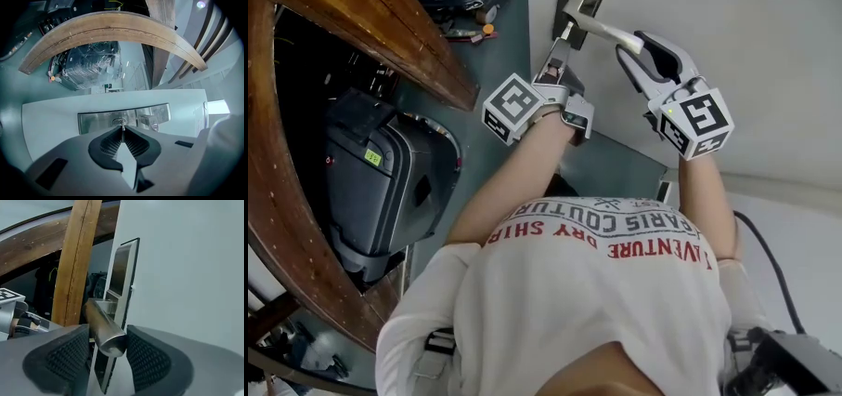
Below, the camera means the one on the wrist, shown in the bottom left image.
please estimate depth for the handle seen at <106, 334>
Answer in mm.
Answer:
111 millimeters
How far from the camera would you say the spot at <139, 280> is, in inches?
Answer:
6.7 inches
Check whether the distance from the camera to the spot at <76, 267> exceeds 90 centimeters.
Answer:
no
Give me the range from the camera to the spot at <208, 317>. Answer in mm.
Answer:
83 millimeters
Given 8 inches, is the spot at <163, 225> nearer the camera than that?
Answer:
yes
